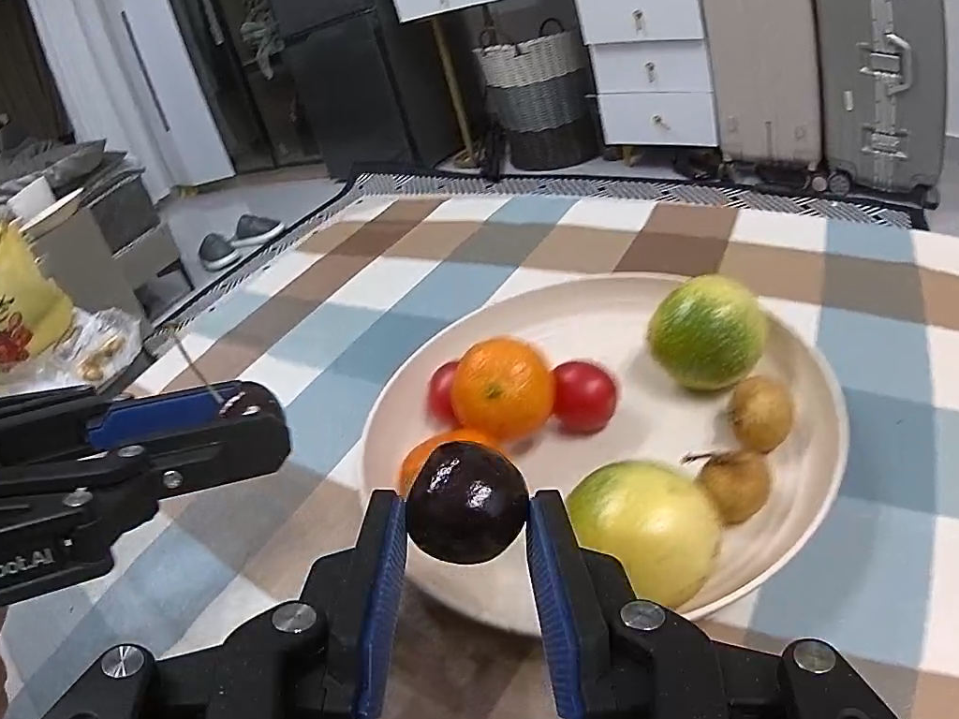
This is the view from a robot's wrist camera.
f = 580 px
(1) If the small brown fruit at 761,408 were slid sideways to the nearer side edge of the photo, which edge would it reach, right or left? Format: JSON
Solution: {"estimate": "right"}
(2) A hand reaching in from which edge of the photo is less likely to knock the small brown fruit at 761,408, left or right? Format: JSON
Solution: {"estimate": "left"}
